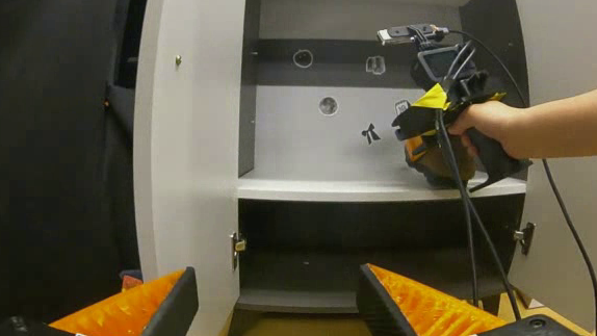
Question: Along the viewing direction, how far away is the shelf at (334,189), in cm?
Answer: 45.7

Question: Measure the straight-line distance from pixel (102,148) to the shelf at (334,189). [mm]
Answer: 691

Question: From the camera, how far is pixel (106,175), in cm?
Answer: 81.7

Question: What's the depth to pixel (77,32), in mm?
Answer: 670

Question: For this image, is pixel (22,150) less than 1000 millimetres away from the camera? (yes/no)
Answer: Yes

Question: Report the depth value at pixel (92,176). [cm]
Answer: 78.8

